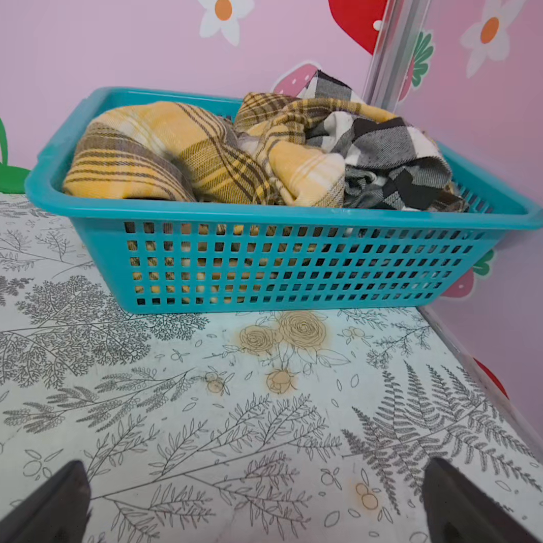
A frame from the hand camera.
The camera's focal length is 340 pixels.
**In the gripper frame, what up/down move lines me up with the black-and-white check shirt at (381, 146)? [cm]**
It's 6.0 cm up in the gripper's frame.

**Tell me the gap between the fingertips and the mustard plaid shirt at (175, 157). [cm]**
About 20.6 cm straight-line.

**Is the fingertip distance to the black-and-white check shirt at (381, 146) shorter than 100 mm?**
No.

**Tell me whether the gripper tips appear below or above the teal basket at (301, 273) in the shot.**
In the shot, the gripper tips are below the teal basket at (301, 273).

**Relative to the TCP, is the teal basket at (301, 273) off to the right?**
Yes.

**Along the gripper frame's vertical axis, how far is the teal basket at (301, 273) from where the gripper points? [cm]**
Move 2.3 cm down.

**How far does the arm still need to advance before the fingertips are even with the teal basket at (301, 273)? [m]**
About 0.175 m.

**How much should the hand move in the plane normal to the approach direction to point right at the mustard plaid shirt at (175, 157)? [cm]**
Move 5.3 cm left and 5.4 cm up.

